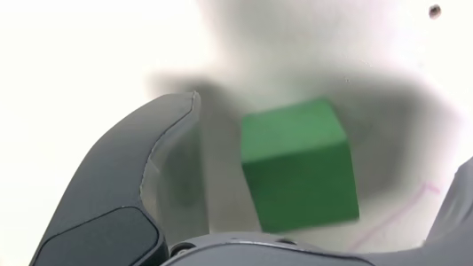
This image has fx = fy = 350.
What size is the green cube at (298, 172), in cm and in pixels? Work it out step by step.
Real size ≈ 5.2 cm
Edges: (286, 107), (309, 225)
Size in the image = √((309 − 286)² + (225 − 107)²) = 120 px
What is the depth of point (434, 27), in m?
0.136
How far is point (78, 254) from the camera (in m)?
0.068
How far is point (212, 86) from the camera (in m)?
0.159
